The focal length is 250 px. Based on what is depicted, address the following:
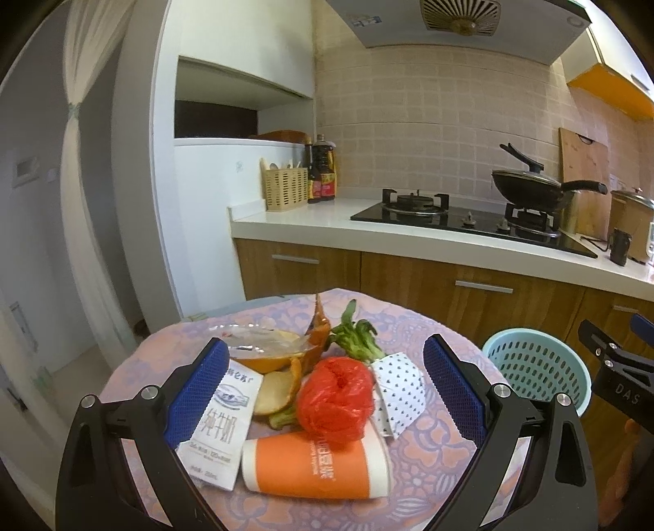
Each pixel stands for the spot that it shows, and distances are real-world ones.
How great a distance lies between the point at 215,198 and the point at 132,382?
0.532 meters

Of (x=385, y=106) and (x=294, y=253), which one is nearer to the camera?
(x=294, y=253)

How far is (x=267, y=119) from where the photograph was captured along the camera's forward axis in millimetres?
1129

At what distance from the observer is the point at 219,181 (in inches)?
25.17

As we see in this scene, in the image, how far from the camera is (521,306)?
457 millimetres

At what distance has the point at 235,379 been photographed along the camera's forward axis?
0.736 feet

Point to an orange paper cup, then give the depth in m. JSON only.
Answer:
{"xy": [314, 465], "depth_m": 0.152}

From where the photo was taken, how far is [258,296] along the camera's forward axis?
0.794m

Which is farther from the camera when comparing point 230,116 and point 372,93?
point 230,116

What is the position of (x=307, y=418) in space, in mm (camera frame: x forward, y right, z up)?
(173, -16, -117)

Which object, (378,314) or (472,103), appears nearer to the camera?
(378,314)

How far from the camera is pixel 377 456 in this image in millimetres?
159

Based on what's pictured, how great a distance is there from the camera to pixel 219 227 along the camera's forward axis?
672mm

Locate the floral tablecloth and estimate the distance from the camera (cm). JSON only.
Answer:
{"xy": [433, 445], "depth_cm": 19.7}

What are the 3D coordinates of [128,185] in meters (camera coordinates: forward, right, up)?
(0.502, -0.545, 0.233)

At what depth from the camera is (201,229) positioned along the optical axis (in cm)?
61.2

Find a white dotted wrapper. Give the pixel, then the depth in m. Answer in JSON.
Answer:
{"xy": [399, 391], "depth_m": 0.222}

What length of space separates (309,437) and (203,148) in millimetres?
679

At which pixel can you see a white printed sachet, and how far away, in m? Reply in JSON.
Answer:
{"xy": [222, 425], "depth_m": 0.181}

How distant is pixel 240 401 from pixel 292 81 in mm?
1114

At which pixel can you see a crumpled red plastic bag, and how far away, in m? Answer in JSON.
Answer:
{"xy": [334, 398], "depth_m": 0.183}

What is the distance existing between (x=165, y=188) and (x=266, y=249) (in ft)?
1.078

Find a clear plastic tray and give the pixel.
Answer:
(257,345)
